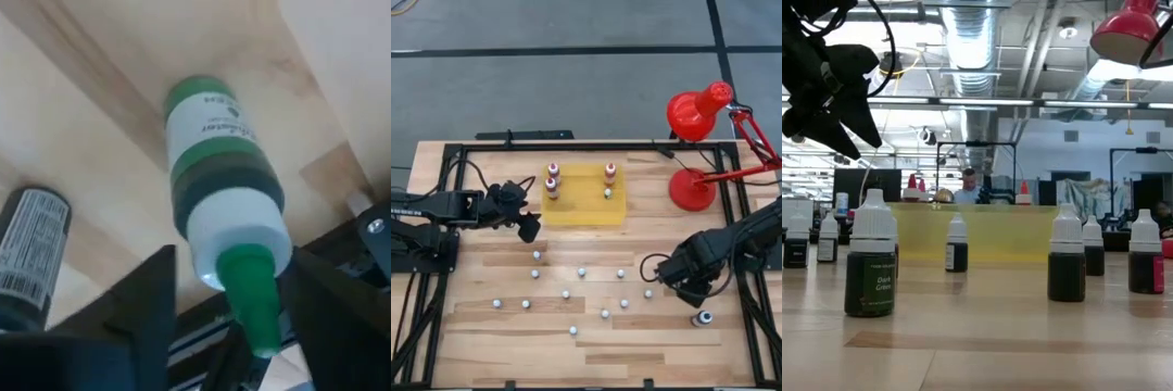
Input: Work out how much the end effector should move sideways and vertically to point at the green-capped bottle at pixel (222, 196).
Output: 0.4 centimetres left / 2.3 centimetres up
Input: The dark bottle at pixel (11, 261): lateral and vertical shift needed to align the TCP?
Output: 8.5 centimetres left / 1.8 centimetres down
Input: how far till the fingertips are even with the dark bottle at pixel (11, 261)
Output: 2.7 centimetres
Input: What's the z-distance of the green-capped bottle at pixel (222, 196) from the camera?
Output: 9.4 centimetres
